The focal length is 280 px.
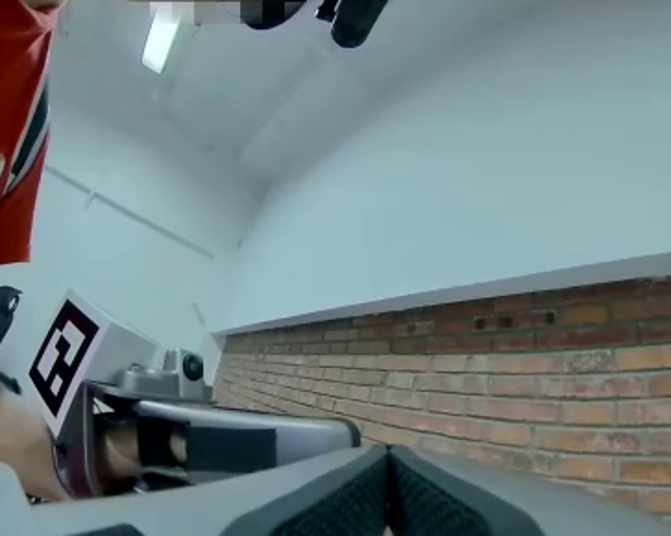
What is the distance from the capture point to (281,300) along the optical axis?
1478 millimetres

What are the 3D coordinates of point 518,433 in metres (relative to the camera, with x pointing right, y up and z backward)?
(0.417, -0.381, -0.487)

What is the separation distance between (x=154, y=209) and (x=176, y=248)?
0.45 metres

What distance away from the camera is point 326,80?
2018 mm

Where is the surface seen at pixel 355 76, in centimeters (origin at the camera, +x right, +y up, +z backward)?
(10.4, 143.0, -193.0)

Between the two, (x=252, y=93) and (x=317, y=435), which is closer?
(x=317, y=435)

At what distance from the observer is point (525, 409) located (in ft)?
1.65

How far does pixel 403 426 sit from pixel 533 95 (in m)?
1.22

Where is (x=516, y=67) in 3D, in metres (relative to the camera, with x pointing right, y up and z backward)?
(0.715, 0.891, -0.924)

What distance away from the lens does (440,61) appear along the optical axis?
4.922ft

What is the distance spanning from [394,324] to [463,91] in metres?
1.11

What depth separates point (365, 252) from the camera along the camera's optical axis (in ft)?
3.55

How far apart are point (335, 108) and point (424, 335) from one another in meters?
2.06

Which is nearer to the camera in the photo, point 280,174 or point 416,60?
point 416,60

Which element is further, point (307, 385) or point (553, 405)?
point (307, 385)

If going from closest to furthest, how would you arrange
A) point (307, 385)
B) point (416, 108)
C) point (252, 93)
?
point (307, 385) < point (416, 108) < point (252, 93)

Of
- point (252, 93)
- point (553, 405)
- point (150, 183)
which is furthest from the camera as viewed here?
point (150, 183)

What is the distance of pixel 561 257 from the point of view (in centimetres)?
48.8

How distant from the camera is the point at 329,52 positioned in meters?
1.83

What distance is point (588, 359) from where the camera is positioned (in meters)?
0.44

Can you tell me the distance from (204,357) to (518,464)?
8.366 ft

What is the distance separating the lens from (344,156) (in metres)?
1.80

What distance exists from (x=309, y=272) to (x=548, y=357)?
1073 millimetres
